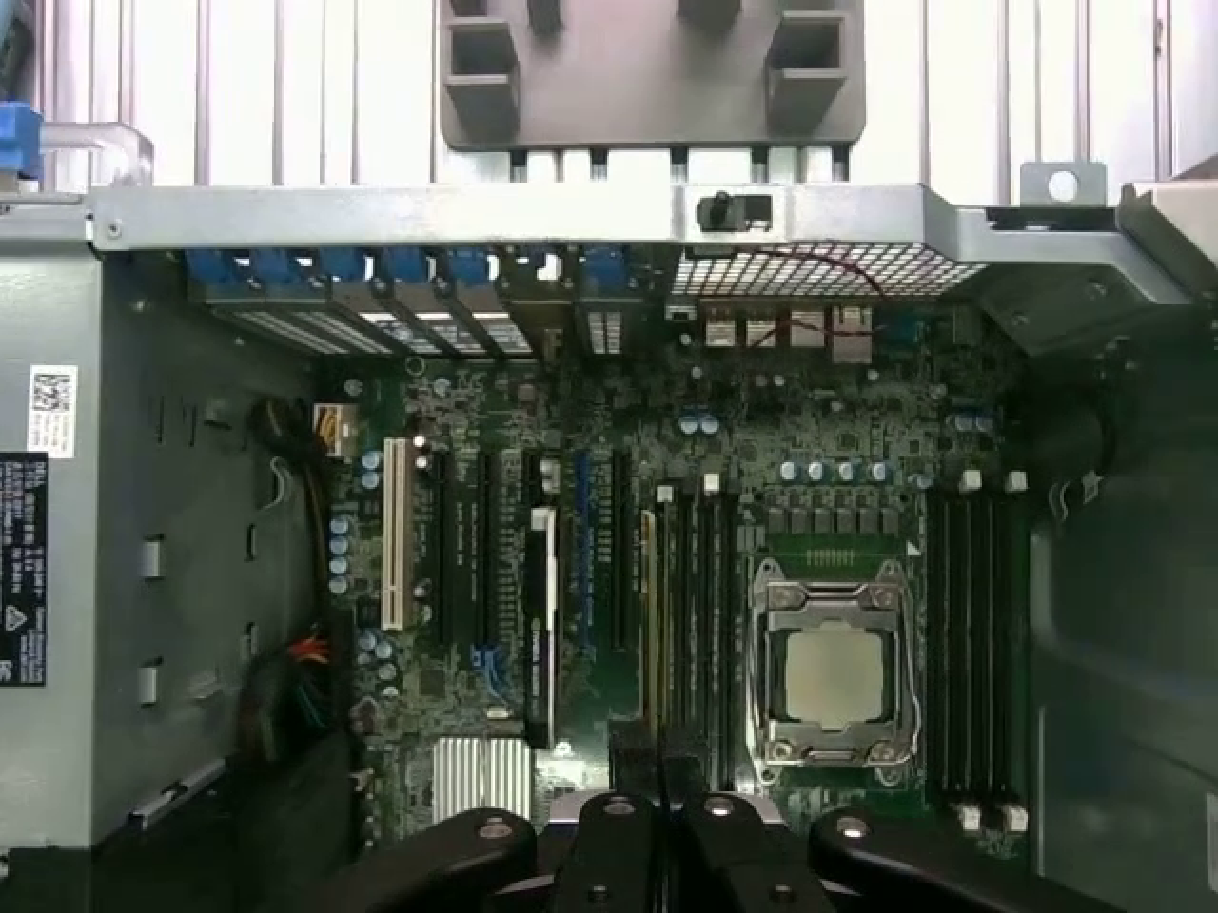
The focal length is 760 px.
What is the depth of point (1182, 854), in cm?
25.0
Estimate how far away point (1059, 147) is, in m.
0.37
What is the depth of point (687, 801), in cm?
12.3
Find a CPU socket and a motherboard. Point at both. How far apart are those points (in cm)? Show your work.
CPU socket: at (830, 670), depth ~ 33.6 cm
Motherboard: at (743, 543), depth ~ 34.5 cm
Difference across the image ~ 6.8 cm
Depth difference = 34.5 - 33.6 = 0.9 cm
Straight-line distance = sqrt(difference across the image**2 + depth difference**2) = sqrt(6.8**2 + 0.9**2) = 6.9 cm
